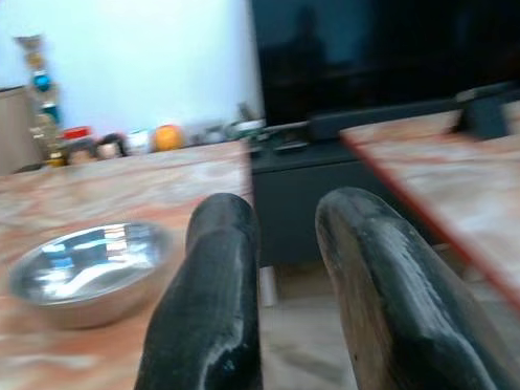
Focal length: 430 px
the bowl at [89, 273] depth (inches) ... 15
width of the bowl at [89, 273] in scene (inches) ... 5
